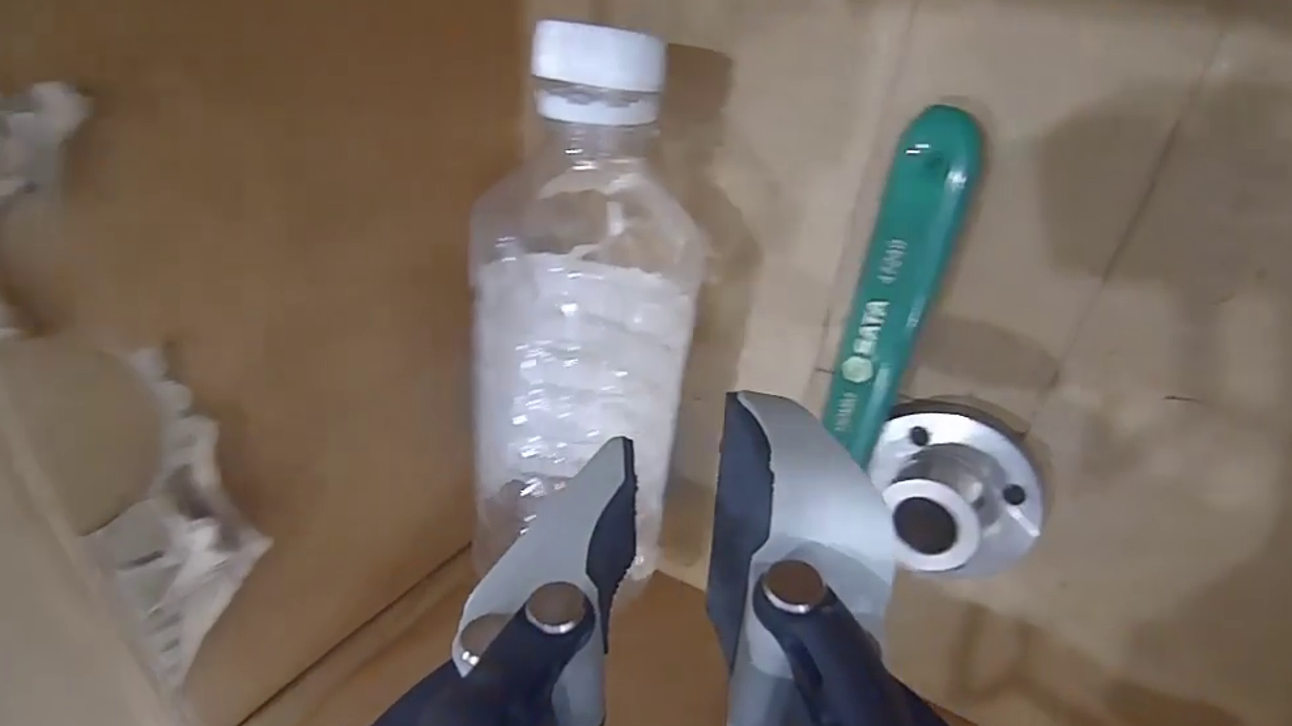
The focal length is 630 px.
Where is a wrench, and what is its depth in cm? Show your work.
Pixel: (900, 291)
Endpoints: (860, 271), (937, 294)
Size in pixels = √((937 - 860)² + (294 - 271)²) = 80 px
True size ≈ 2.0 cm
Distance from the camera = focal length × true size / size in pixels = 630 × 2.0 / 80 = 15.8 cm
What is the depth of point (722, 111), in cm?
17.0
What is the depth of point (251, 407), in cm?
14.4
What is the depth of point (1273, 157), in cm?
11.5
